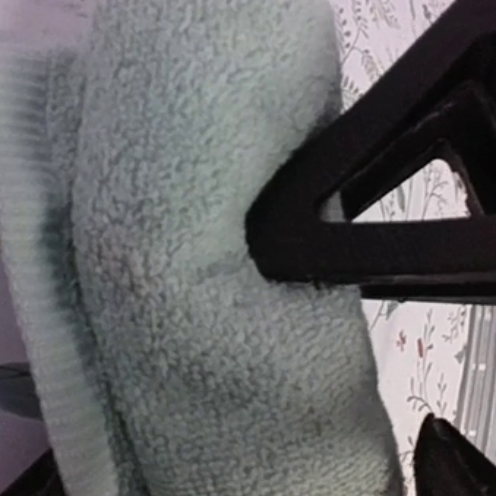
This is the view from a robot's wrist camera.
To face the green towel seen at <217, 420> head-on, the arm should shift in its camera frame up.
The lateral shift required before the jaws line up with the green towel seen at <217, 420> is 0.8 cm left.
Relative to the camera, the green towel seen at <217, 420> sits at a depth of 7.9 cm.
